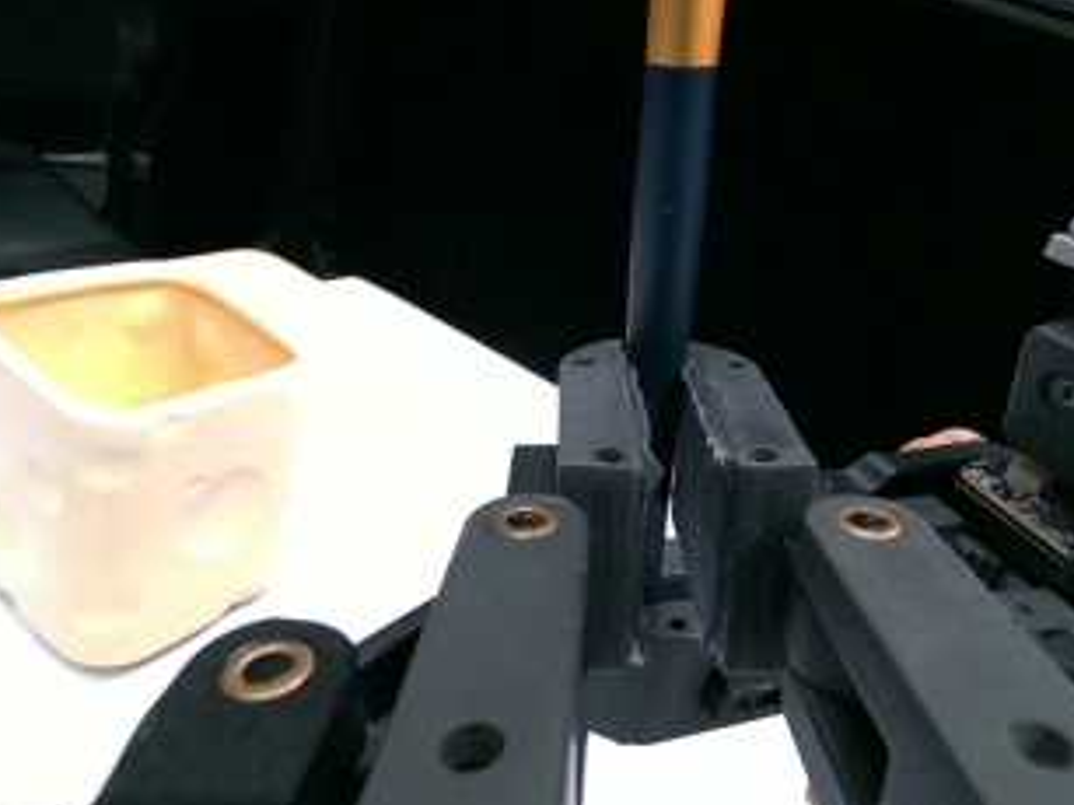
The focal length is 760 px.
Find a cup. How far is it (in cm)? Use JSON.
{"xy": [124, 463], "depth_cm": 20.7}
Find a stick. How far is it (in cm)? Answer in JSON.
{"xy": [673, 201], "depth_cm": 9.9}
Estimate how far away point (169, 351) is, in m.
0.28
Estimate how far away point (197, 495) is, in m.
0.23
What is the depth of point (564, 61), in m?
0.92
